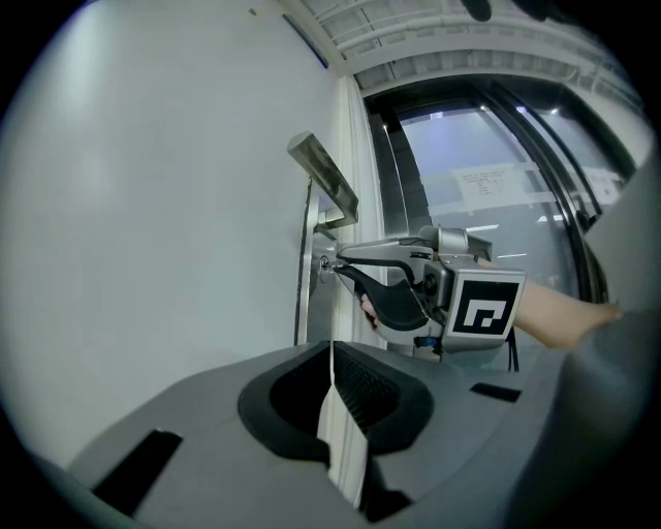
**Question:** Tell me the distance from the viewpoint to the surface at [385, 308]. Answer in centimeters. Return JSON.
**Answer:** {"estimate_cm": 13.5}

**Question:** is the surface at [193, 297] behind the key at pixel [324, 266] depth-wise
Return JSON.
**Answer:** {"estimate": false}

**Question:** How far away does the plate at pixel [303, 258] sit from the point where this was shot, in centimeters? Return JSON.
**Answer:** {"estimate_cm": 18.8}

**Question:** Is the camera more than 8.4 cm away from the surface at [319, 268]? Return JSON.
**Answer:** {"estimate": true}

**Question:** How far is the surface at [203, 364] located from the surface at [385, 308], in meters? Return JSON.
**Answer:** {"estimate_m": 0.155}

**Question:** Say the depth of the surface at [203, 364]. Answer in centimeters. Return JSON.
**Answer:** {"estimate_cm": 8.2}

